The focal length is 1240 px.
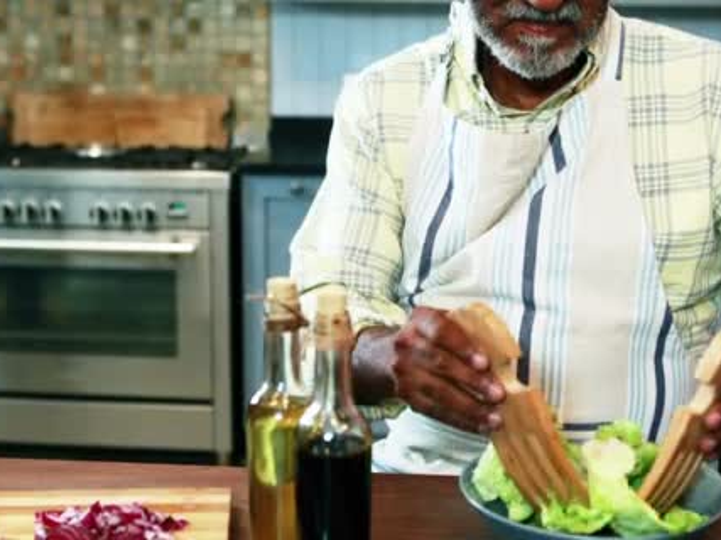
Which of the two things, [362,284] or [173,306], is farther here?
[173,306]

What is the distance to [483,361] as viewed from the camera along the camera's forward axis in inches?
37.7

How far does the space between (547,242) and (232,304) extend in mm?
1859

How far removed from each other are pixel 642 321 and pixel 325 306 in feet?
1.90

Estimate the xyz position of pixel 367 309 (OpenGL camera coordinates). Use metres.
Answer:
(0.01, -0.04, -1.31)

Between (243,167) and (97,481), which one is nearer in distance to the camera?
(97,481)

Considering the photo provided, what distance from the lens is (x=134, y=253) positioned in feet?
9.88

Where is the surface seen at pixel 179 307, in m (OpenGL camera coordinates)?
(-0.45, -0.09, -3.08)

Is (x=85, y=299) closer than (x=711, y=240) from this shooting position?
No

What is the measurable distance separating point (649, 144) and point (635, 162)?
0.03 metres

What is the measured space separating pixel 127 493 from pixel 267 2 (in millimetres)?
2482

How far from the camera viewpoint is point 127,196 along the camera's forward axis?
2.99 metres

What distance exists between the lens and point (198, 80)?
350 cm

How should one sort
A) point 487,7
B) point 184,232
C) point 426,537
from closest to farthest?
1. point 426,537
2. point 487,7
3. point 184,232

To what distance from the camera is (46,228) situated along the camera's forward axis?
3.04 m

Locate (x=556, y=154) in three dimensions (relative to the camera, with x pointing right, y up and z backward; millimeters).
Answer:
(212, 125, -1339)

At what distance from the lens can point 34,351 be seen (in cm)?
315

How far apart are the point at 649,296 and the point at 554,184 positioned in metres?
0.16

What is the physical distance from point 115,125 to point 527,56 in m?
2.31

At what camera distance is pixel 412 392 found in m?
1.07

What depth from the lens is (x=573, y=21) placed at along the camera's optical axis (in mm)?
1263

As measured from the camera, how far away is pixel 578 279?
131cm

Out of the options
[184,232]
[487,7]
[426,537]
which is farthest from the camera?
[184,232]
